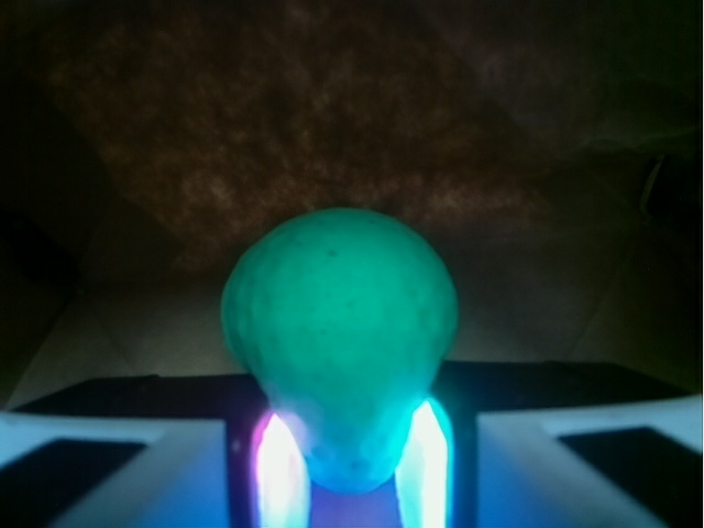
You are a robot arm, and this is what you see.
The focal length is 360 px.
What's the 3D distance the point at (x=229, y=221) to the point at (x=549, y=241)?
3.0 inches
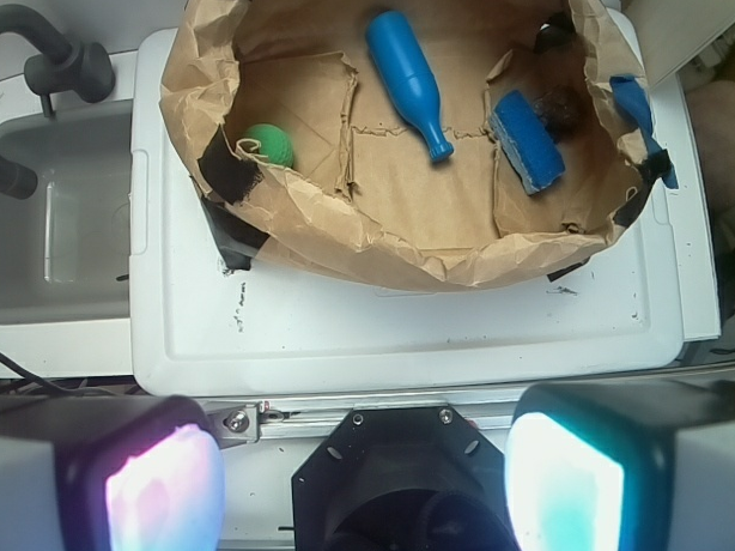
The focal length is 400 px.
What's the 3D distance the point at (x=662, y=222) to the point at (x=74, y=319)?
18.6 inches
